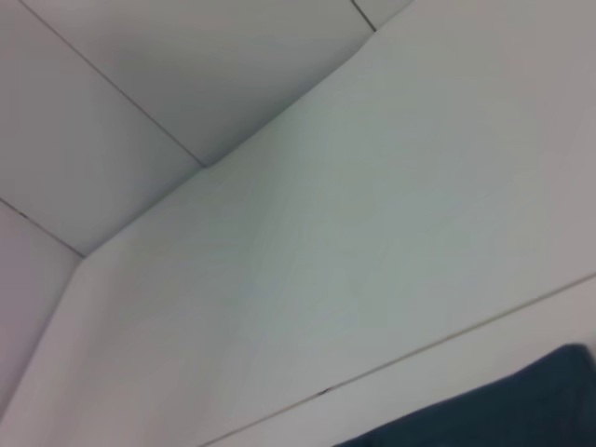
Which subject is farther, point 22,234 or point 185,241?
point 22,234

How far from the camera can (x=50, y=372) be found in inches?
36.54

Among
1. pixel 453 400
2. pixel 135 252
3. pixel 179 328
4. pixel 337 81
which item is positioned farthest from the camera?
pixel 135 252

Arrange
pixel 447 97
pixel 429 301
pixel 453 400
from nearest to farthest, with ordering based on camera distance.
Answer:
pixel 453 400 < pixel 429 301 < pixel 447 97

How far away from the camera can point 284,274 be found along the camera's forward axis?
60.6cm

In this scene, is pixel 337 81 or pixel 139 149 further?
pixel 139 149

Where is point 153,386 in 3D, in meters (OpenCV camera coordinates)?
(-0.173, 0.185, 0.654)

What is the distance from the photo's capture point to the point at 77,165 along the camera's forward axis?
1.058 m

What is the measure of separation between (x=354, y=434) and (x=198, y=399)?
22.1 cm

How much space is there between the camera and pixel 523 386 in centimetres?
33.4

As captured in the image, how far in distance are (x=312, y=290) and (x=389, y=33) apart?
44.6 cm

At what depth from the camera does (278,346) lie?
53.1 cm

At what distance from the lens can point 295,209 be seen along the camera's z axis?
683mm

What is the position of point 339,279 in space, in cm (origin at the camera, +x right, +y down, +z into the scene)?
(3.4, 5.1, 53.1)

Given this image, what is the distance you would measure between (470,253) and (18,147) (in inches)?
35.58

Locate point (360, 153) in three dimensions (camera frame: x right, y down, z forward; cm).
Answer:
(6.7, -8.5, 65.8)

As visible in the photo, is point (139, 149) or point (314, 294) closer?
point (314, 294)

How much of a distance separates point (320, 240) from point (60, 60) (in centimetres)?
59.8

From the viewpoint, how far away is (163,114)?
0.971m

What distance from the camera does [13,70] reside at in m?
0.942

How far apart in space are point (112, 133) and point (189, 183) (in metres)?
0.159

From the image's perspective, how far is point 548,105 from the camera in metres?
0.480

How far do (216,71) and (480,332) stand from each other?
0.671m
